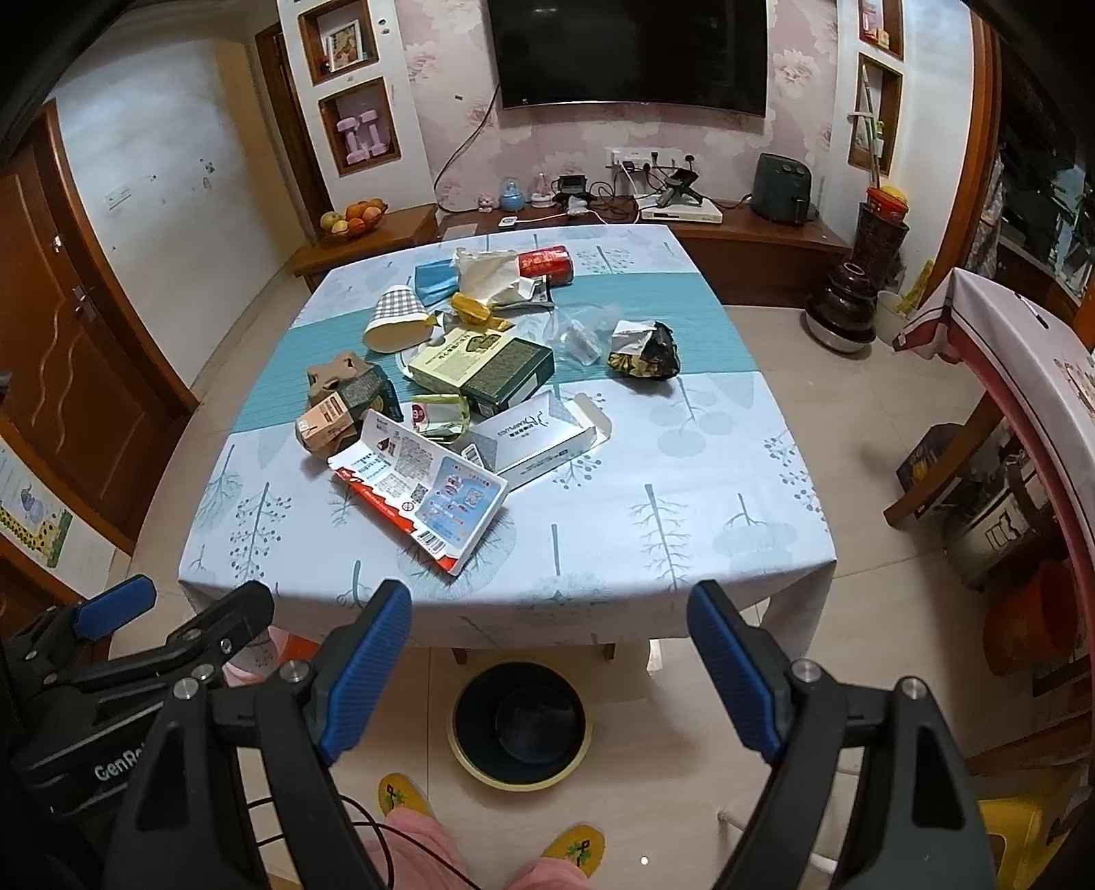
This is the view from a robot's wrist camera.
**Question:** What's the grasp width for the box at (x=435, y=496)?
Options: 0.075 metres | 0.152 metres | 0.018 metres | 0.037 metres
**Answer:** 0.075 metres

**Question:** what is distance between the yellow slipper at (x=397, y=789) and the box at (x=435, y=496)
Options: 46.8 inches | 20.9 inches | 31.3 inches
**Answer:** 31.3 inches

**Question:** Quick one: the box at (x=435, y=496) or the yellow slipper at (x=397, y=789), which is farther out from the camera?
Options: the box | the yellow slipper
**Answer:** the yellow slipper

